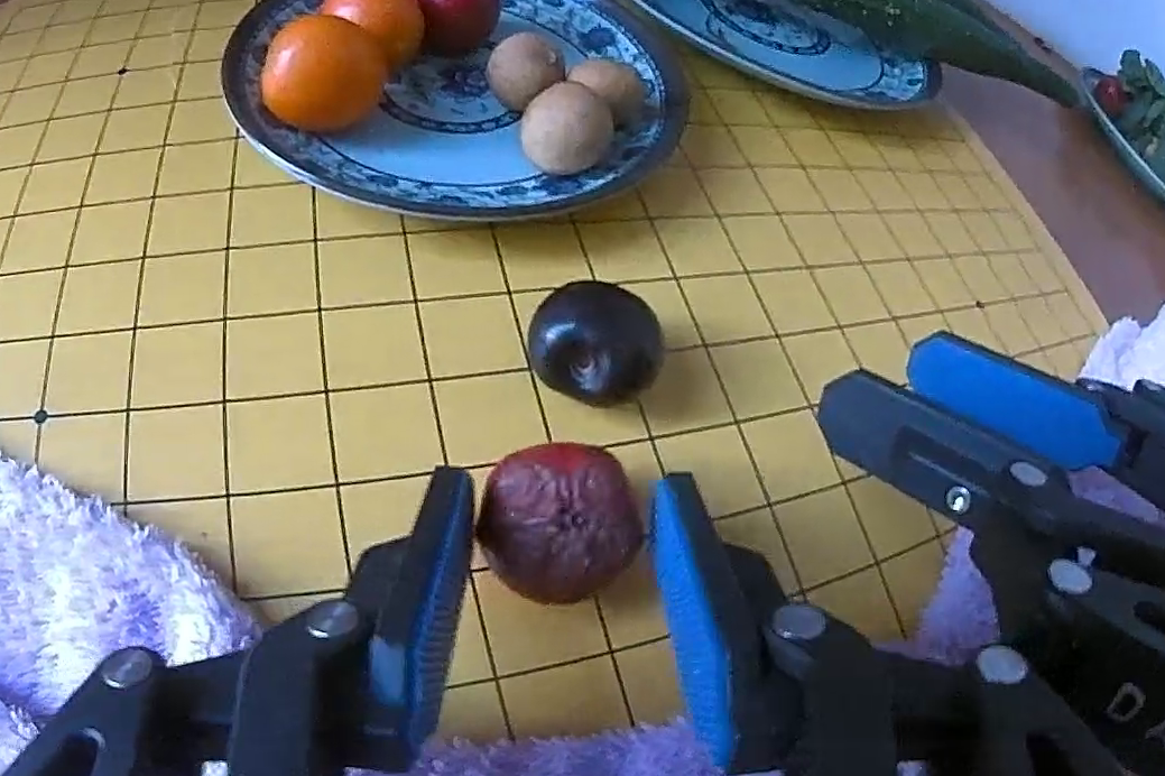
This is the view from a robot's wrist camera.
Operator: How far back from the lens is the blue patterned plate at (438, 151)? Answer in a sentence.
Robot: Looking through the camera, the blue patterned plate at (438, 151) is about 19.2 cm away.
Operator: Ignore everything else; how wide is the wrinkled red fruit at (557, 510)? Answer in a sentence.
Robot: The real-world width of the wrinkled red fruit at (557, 510) is close to 2.8 cm.
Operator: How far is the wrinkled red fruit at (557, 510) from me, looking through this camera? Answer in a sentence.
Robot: Seen from the camera, the wrinkled red fruit at (557, 510) lies at a depth of 11.2 cm.
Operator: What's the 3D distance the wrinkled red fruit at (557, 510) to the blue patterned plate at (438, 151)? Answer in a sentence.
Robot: The wrinkled red fruit at (557, 510) and the blue patterned plate at (438, 151) sit about 11.8 cm from each other.
